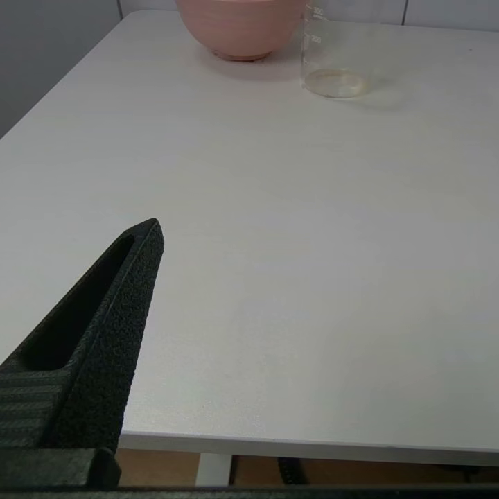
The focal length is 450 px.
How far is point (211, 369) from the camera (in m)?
0.234
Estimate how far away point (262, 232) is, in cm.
31.0
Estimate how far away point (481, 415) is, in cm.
22.1
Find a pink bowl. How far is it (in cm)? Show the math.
Pixel: (244, 28)
Opposite edges: (188, 30), (294, 30)
Apparent size = 294 - 188 = 106 px
Physical size ≈ 11.3 cm
Distance = focal length · physical size / apparent size = 450 · 11.3 / 106 = 48.0 cm
